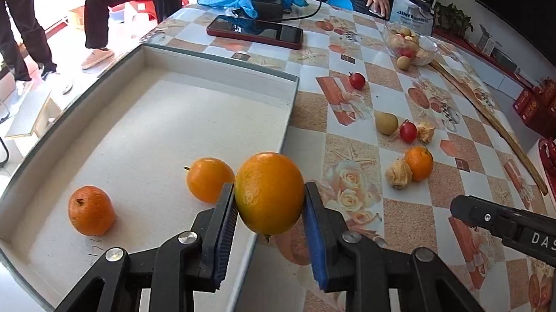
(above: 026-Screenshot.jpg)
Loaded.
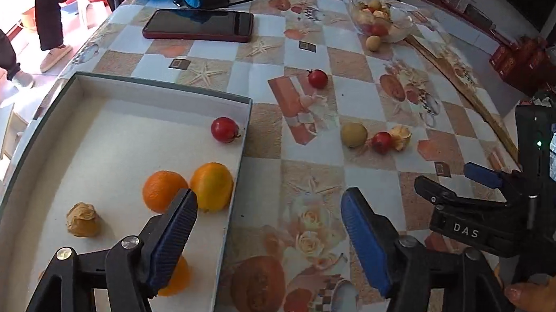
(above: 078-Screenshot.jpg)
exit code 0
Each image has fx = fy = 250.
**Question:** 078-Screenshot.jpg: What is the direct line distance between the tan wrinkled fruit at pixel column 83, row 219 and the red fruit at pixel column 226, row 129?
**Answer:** Somewhere around 5.7 in.

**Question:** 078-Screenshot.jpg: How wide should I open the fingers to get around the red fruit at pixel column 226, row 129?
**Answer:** 1.0 in, roughly.

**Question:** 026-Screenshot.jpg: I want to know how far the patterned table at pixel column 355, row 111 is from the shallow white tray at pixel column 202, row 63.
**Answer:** About 7.7 in.

